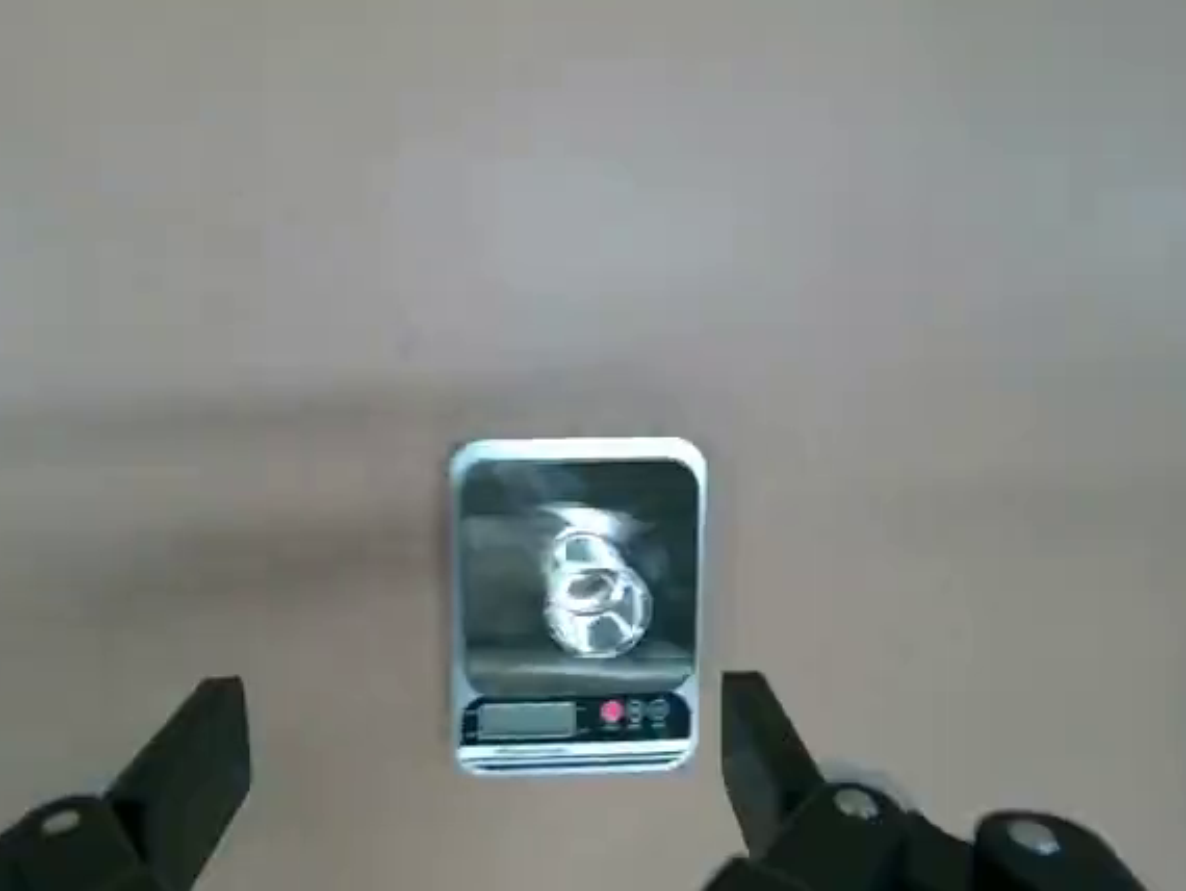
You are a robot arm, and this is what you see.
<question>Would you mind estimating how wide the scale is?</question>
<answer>6 inches</answer>
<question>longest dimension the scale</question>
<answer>8 inches</answer>
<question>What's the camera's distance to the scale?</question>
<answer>19 inches</answer>
